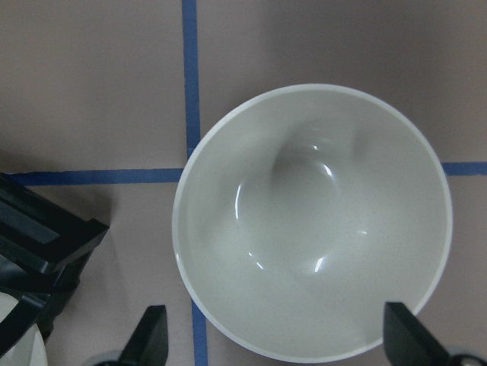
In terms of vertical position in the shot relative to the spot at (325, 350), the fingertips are further up.
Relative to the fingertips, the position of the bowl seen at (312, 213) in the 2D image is higher.
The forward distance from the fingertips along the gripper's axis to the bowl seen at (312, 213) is 9.9cm.
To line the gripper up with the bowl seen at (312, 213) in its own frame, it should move 3.5cm to the right and 2.6cm up.
